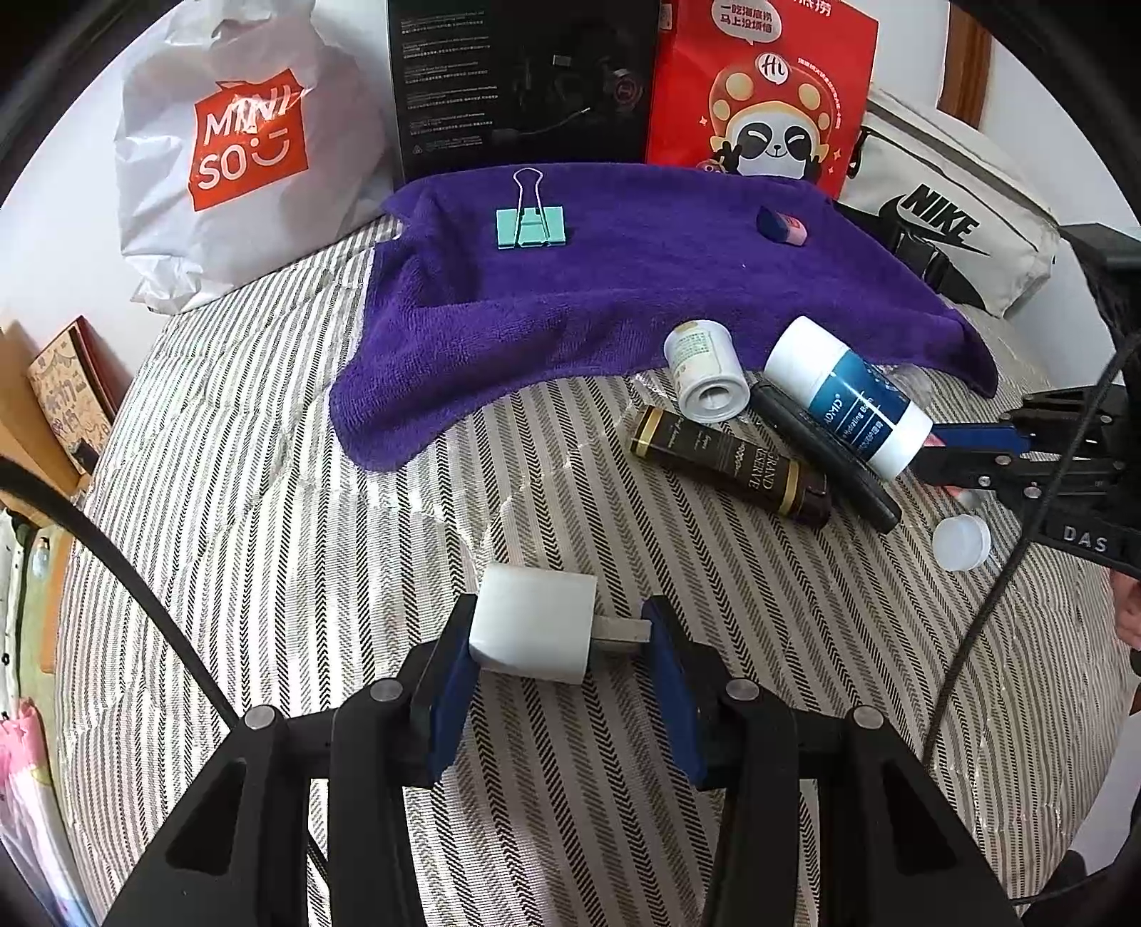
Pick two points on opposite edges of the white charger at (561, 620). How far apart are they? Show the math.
Real span ≈ 2.7 cm
Edges: (553, 682), (568, 572)
Span in the image = √((568 - 553)² + (682 - 572)²) = 111 px
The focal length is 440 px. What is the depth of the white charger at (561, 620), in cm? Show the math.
Distance from the camera = focal length × real span / span in the image = 440 × 2.7 / 111 = 10.7 cm
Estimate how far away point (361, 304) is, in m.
0.22
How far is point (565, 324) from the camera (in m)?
0.15
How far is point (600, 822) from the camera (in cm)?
9.1
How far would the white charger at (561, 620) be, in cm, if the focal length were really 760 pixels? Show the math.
Distance from the camera = focal length × real span / span in the image = 760 × 2.7 / 111 = 18.5 cm
